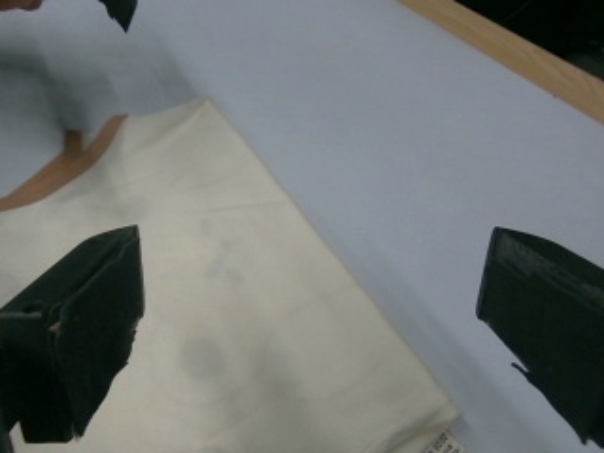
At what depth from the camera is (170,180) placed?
27.8 cm

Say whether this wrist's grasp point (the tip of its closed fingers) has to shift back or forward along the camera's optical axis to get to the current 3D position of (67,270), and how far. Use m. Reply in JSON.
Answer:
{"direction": "back", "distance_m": 0.042}

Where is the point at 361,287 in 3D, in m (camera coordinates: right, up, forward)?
(0.033, -0.035, 0.236)

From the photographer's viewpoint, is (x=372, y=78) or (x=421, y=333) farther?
(x=372, y=78)

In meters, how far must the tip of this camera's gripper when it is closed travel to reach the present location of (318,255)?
0.136

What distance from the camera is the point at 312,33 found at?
0.418 meters

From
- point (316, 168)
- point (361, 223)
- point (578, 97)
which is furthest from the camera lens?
point (578, 97)

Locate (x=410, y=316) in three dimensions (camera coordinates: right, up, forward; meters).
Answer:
(0.059, -0.049, 0.228)

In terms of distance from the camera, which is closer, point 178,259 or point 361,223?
point 178,259

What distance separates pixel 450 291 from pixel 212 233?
0.144m

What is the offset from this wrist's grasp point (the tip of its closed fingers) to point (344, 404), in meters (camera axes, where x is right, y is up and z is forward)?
(0.020, -0.078, 0.083)

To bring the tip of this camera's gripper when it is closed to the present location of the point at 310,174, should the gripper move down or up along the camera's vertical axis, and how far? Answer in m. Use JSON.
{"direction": "up", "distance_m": 0.043}

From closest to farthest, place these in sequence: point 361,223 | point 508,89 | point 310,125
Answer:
point 361,223 → point 310,125 → point 508,89

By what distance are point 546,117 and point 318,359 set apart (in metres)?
0.282

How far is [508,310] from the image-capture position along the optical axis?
0.285 feet

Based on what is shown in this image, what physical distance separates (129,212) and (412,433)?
20.4 cm

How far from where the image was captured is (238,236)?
0.828 feet

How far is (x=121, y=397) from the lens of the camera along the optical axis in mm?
190

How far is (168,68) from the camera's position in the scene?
36.6cm

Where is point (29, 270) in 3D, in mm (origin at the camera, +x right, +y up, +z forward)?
(-159, -26, 226)

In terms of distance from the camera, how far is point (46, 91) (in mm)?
337

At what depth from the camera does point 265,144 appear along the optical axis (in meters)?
0.307

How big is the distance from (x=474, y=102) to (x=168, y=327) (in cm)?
30.2

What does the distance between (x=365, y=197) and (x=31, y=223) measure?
0.218 metres

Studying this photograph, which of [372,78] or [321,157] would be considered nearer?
[321,157]

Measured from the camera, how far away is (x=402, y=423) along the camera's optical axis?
19.3 centimetres

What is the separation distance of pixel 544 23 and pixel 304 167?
155.1 centimetres
